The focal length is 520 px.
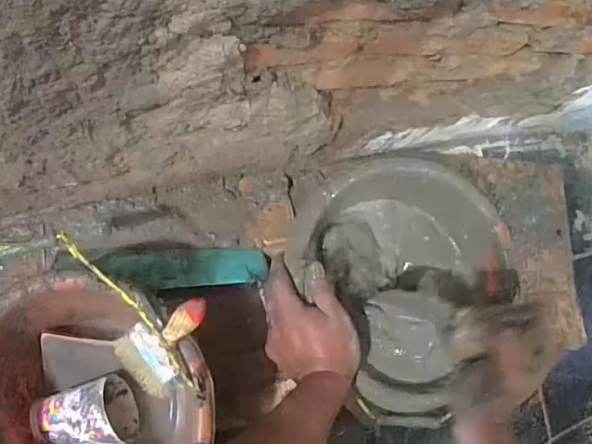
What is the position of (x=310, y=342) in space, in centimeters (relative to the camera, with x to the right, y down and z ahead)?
(1.4, 12.1, 51.8)

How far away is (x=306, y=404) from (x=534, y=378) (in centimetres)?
21.1

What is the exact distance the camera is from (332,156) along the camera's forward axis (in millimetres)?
756

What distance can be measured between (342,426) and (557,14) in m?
0.61

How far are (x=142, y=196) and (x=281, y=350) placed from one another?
328 millimetres

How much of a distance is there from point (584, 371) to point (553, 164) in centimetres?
39.5

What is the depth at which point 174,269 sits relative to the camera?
2.181ft

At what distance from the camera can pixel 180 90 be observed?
482 millimetres

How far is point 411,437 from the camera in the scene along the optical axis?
710 millimetres

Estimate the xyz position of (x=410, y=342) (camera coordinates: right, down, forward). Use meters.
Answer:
(0.135, 0.143, 0.598)

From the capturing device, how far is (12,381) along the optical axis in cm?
53.9

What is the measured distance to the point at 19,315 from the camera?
51.5cm

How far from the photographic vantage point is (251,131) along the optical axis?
2.007 ft

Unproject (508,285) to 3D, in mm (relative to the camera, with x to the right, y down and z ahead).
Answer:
(263, 78, 608)

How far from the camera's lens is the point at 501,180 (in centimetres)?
86.2

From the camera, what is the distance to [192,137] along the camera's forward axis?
59.9 cm

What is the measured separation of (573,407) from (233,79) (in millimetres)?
794
